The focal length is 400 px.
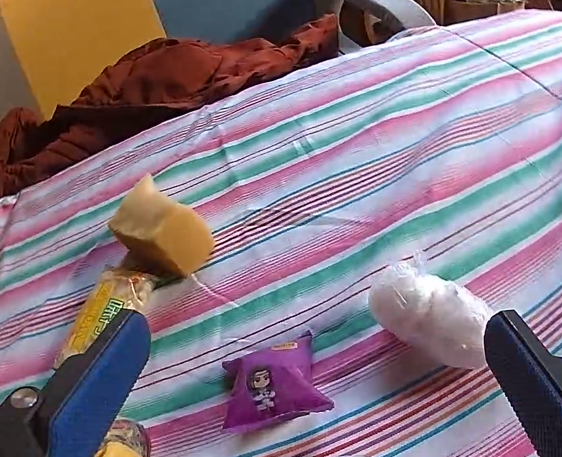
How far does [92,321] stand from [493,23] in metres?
0.583

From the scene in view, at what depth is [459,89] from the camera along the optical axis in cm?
36.4

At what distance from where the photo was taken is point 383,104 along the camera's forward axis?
14.71 inches

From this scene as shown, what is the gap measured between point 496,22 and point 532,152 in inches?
11.39

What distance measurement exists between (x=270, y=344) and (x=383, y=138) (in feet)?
0.674

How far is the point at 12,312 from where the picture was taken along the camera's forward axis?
0.319 meters

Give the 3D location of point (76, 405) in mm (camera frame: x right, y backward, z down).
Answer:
(-45, -74, 39)

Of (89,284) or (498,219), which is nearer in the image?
(498,219)

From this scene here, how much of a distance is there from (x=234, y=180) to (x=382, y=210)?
139mm

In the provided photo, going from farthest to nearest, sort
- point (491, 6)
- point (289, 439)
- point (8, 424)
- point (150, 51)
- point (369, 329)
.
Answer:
point (491, 6) > point (150, 51) > point (369, 329) > point (289, 439) > point (8, 424)

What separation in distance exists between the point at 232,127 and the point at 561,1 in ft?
5.480

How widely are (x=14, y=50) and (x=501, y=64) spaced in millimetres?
1039

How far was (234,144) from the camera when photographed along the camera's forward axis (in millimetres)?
396

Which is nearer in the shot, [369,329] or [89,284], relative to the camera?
[369,329]

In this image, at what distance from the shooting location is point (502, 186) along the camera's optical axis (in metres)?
0.272

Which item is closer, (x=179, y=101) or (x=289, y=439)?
(x=289, y=439)

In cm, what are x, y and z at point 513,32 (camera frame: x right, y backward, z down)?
(30.5, -42.0, -25.6)

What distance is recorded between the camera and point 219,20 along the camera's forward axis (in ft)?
2.812

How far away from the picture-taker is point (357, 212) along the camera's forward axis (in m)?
0.299

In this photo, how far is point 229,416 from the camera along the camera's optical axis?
7.50 inches

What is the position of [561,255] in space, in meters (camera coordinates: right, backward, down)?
(0.183, -0.219, 0.022)

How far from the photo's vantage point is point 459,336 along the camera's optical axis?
18.3 cm

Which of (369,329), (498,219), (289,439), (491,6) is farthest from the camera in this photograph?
(491,6)
